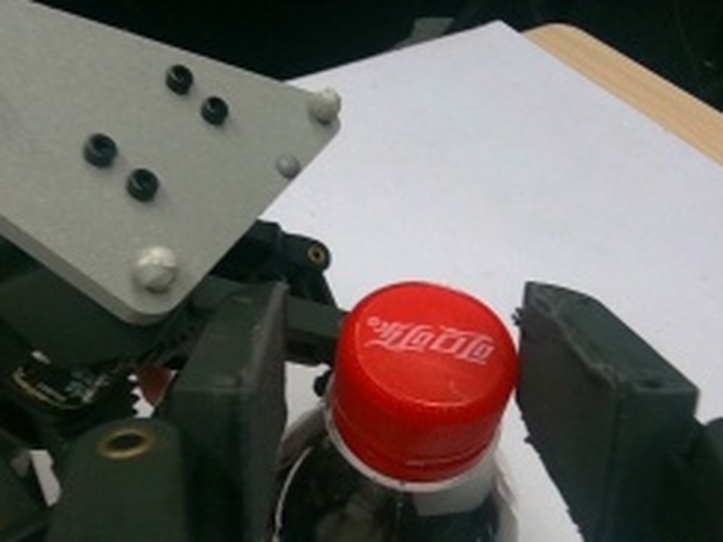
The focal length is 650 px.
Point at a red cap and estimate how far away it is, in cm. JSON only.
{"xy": [425, 374], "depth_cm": 9.4}
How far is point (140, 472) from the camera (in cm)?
6.4
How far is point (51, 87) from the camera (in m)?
0.086
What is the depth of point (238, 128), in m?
0.103
